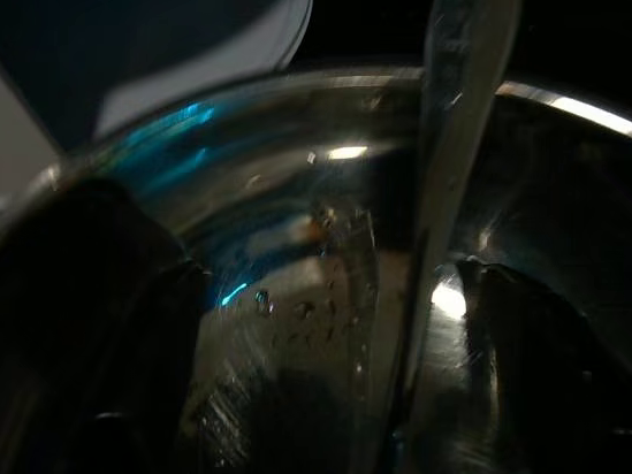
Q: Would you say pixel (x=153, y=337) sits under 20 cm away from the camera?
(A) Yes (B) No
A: (A)
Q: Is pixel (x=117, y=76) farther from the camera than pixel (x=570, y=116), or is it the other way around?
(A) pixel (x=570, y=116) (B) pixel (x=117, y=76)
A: (B)
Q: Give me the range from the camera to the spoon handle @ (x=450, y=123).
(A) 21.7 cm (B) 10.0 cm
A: (B)
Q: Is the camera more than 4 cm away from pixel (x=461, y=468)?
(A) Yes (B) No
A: (A)
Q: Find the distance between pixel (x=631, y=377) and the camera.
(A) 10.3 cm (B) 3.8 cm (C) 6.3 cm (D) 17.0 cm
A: (C)
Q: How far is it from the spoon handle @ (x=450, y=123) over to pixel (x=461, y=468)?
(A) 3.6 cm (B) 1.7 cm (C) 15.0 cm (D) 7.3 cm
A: (D)
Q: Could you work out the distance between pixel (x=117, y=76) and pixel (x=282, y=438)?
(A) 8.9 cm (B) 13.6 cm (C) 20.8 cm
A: (B)
